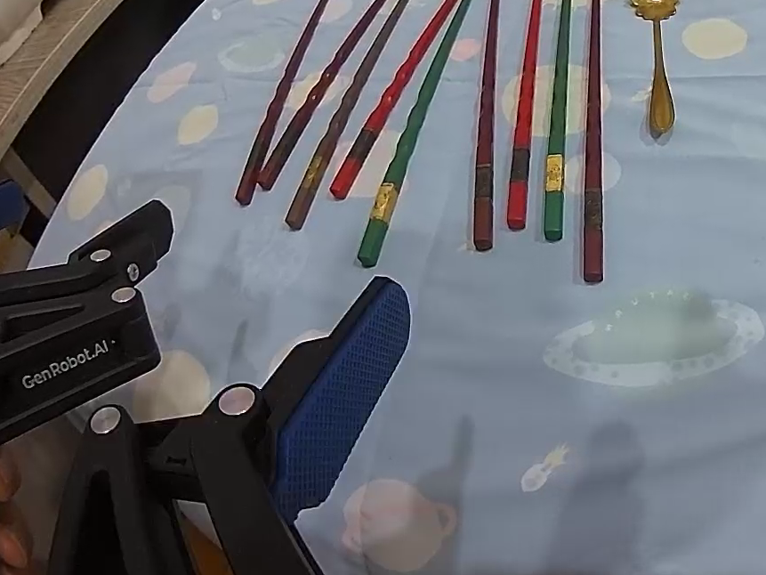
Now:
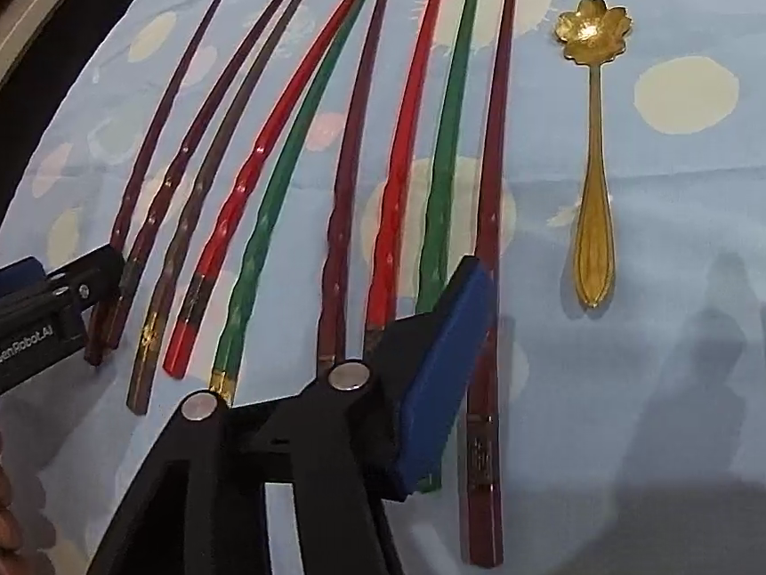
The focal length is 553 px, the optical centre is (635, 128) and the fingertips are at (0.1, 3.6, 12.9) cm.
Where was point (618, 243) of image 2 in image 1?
[676, 109]
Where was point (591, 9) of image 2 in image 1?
out of view
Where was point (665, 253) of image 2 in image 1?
[704, 115]
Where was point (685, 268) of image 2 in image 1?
[716, 123]
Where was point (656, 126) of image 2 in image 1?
[696, 54]
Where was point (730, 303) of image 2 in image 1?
[742, 142]
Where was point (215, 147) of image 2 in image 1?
[368, 58]
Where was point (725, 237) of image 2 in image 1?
[739, 109]
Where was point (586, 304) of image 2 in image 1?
[656, 138]
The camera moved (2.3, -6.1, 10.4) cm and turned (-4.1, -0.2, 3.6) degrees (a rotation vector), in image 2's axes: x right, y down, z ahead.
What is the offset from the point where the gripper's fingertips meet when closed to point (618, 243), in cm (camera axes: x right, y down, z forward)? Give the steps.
Match in image 1: (676, 109)
Lens distortion: small
Corrected for the turn = (676, 109) rotated by (4.1, 0.2, -3.6) degrees = (676, 67)
Disparity in y = 67 - 243 = -176 px
Pixels from centre = 67 - 128 = -61 px
Depth = (focal length * move down - pixels from centre * move ahead) / disparity = (553 * (-6.1) - (-61) * 10.4) / (-176) = (-3373.3 - (-634.4)) / (-176) = -2738.9 / (-176) = 15.6 cm
Right of the camera = (x - centre x) * depth / focal length = (618 - 635) * 15.6 / 553 = -0.5 cm
Down from the camera = (y - centre y) * depth / focal length = (243 - 128) * 15.6 / 553 = 3.2 cm
Offset = (right, down, depth) - fingertips = (-0.5, 3.2, 15.6) - (0.1, 3.6, 12.9) = (-0.6, -0.4, 2.7) cm
If I closed now, would that point be between the fingertips? no
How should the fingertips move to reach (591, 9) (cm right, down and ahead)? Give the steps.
Match in image 1: out of view, so can't triangulate
Depth: about 20.9 cm
Right of the camera = (x - centre x) * depth / focal length = (591 - 635) * 20.9 / 553 = -1.7 cm
Down from the camera = (y - centre y) * depth / focal length = (9 - 128) * 20.9 / 553 = -4.5 cm
Offset = (right, down, depth) - fingertips = (-1.7, -4.5, 20.9) - (0.1, 3.6, 12.9) = (-1.8, -8.1, 8.0) cm
If I closed now, would that point be between the fingertips? no
